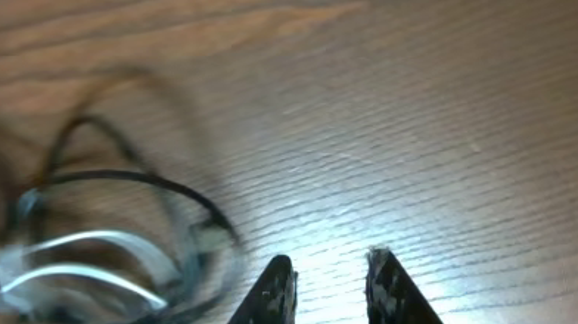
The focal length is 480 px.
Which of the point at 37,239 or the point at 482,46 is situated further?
the point at 37,239

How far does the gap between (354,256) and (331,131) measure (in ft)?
0.217

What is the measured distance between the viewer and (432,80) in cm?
21.8

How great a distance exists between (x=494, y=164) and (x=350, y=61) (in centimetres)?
8.5

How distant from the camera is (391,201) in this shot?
0.236 m

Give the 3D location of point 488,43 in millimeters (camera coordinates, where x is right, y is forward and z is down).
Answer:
(92, 210, -54)

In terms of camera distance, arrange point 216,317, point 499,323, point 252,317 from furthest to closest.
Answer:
point 216,317
point 499,323
point 252,317

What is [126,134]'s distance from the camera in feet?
0.807

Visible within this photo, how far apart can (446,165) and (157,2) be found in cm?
15.9

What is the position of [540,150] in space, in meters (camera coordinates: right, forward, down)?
(0.120, 0.219, -0.005)

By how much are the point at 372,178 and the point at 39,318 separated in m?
0.201

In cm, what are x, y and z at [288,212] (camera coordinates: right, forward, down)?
(0.0, 24.5, 2.5)

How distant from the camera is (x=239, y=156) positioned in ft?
0.789

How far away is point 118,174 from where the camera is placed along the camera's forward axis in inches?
9.92

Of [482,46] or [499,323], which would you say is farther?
[499,323]

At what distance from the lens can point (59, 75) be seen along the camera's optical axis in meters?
0.243

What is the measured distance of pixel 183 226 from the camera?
0.834ft

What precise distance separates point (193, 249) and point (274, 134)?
0.076 m

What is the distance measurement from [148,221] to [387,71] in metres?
0.144

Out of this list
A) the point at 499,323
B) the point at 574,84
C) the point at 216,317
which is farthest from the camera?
the point at 216,317

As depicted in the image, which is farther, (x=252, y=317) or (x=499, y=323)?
(x=499, y=323)

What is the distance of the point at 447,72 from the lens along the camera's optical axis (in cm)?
21.6

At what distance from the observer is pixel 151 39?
23.2cm
